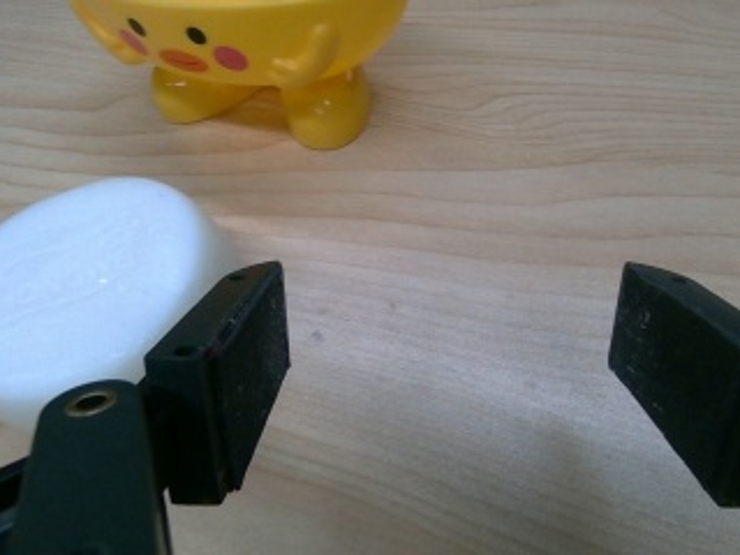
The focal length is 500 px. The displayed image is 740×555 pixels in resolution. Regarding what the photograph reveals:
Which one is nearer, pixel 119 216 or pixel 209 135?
pixel 119 216

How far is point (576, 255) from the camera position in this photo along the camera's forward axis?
14.5cm

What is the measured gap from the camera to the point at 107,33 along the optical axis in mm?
169

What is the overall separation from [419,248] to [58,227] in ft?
0.31

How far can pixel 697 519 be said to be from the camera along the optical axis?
0.10 m

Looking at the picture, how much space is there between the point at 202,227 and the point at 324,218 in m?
0.05

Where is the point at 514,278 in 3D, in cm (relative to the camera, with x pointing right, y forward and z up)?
(4.2, 14.4, 0.0)

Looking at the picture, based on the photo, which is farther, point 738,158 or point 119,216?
point 738,158

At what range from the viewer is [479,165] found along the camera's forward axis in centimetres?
17.0

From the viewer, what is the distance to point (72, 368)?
0.11 metres

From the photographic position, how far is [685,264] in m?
0.14

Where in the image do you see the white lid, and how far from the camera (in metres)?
(70, 304), 0.115 metres

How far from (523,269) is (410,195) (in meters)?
0.05

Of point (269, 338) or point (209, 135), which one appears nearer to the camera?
point (269, 338)

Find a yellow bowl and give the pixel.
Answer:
[253,54]

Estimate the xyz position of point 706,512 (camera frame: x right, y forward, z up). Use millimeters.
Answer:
(75, 105, -52)

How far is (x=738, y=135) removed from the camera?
6.36 inches

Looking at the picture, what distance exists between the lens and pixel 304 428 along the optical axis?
0.424 feet

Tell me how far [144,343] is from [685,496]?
0.12 metres
